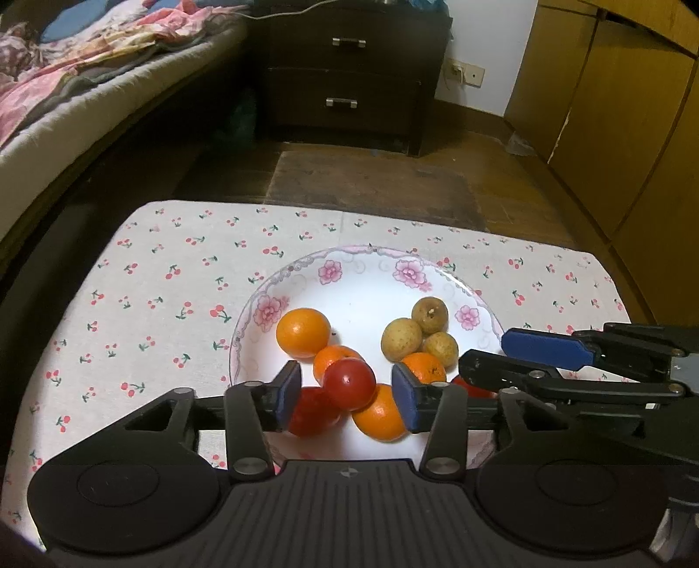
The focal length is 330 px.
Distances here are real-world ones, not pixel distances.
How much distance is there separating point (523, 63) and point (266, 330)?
1444 mm

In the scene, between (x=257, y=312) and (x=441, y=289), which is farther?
(x=441, y=289)

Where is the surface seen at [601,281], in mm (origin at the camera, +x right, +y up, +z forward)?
(313, 16, 315)

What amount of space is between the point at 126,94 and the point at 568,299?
0.57 metres

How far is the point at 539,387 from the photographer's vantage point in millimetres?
112

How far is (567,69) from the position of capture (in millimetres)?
711

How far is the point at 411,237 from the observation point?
31.3cm

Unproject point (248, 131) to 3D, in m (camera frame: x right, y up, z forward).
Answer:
(-0.296, 0.478, 0.847)

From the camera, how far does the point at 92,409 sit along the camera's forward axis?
169 millimetres

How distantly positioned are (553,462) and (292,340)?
0.548ft

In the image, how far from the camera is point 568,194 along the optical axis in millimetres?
840

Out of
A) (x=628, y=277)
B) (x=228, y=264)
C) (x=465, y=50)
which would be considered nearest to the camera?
(x=228, y=264)

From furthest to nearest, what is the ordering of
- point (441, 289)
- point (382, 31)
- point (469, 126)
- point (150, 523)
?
point (469, 126)
point (382, 31)
point (441, 289)
point (150, 523)

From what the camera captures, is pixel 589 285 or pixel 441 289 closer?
pixel 441 289

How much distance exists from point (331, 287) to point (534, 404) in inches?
7.33

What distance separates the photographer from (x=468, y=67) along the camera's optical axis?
3.435 ft

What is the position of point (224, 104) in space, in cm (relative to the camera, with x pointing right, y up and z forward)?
(-30.1, 46.0, 65.5)

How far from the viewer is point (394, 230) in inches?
12.52

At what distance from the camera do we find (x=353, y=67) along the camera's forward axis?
0.78 metres

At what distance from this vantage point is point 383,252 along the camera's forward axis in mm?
257

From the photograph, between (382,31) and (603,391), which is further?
(382,31)

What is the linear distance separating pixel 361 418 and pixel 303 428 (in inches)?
1.30

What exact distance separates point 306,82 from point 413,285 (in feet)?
2.77
